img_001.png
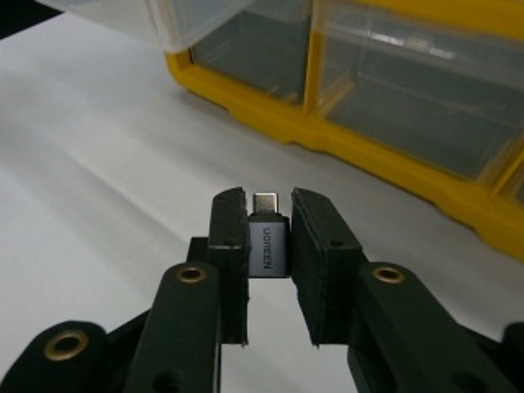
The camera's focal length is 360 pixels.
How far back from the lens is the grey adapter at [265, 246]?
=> 0.096 meters
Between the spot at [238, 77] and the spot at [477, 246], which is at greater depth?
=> The spot at [238, 77]
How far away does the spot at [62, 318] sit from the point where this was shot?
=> 0.185 meters
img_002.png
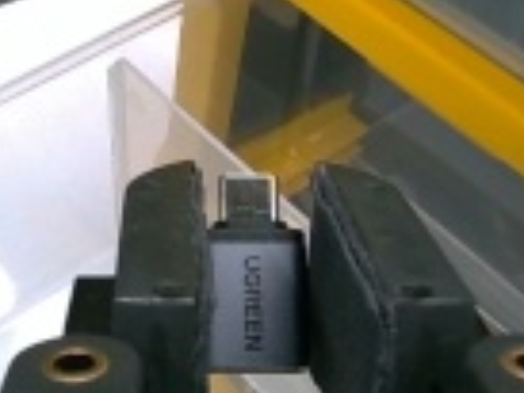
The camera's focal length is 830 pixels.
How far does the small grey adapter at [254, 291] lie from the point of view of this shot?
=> 0.104 meters
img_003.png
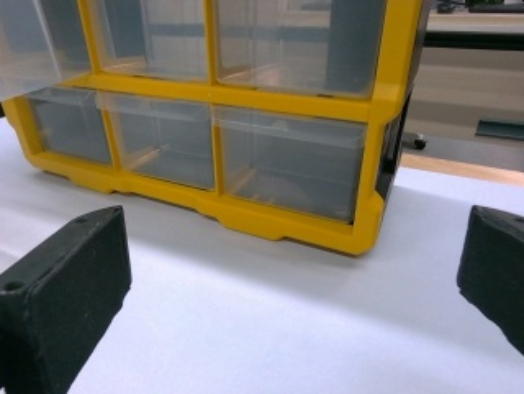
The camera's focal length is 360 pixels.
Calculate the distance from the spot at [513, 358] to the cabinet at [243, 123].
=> 0.219 meters
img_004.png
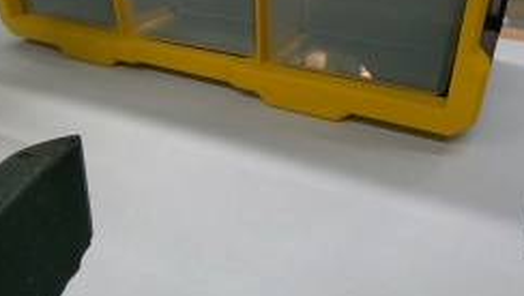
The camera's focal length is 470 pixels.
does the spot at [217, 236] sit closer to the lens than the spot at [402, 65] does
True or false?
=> True
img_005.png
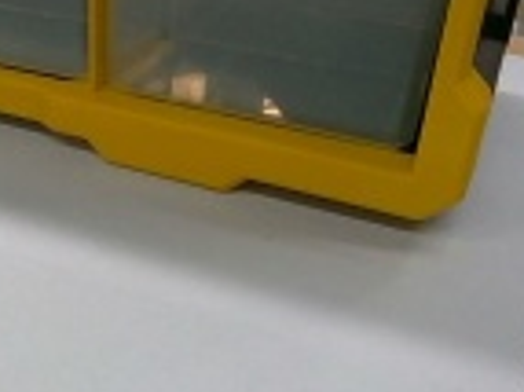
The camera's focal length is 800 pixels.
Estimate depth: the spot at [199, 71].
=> 0.291 meters
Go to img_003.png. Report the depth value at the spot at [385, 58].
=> 0.205 meters
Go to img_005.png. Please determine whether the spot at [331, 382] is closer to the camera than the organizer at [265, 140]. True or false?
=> True
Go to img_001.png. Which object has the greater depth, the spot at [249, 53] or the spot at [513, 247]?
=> The spot at [249, 53]
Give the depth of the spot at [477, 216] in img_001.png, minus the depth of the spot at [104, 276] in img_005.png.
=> -0.041 meters
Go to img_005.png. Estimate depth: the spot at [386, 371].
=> 0.224 meters
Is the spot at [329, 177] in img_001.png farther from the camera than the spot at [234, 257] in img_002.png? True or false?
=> True
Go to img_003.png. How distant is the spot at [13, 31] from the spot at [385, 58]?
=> 0.257 meters
